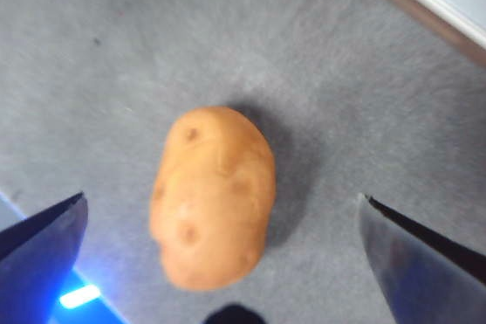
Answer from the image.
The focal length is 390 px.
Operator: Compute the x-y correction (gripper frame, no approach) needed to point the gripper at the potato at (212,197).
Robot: left by 0.008 m, then down by 0.023 m
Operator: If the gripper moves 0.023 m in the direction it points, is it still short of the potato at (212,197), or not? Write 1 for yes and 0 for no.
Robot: 1
